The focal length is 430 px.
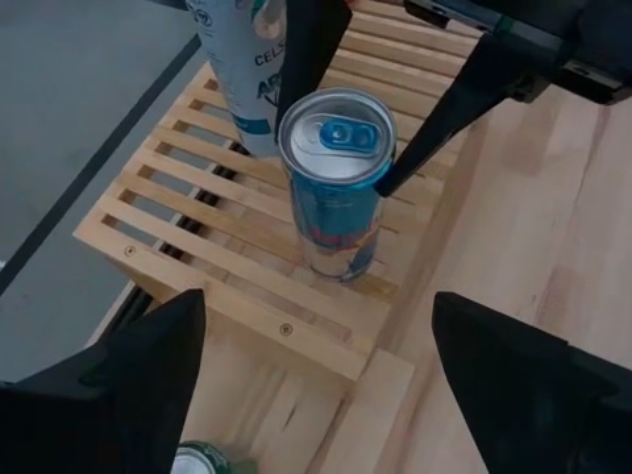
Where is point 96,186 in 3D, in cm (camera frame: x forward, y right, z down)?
(164.0, -87.2, -20.1)

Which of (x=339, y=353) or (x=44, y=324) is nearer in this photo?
(x=339, y=353)

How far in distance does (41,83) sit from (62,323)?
1.265m

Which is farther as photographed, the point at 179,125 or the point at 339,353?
the point at 179,125

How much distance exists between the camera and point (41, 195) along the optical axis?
64.77 inches

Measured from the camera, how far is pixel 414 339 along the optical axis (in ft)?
1.469

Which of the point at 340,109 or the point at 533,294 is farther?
the point at 533,294

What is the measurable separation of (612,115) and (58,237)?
5.504 ft

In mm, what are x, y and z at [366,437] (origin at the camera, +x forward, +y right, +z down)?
(408, 48, 192)

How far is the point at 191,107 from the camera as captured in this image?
1.281ft

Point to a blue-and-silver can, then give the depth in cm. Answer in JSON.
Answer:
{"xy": [335, 184], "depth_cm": 18.1}

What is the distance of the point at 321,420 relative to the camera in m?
0.417

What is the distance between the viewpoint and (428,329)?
1.479 feet

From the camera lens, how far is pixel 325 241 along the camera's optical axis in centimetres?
22.9

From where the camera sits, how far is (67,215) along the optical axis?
5.208ft

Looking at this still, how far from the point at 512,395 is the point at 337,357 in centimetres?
20.6

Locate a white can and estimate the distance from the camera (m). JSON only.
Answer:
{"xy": [242, 66], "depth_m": 0.266}

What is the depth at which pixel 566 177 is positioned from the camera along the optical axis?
521 millimetres

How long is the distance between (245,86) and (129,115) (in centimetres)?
176.1
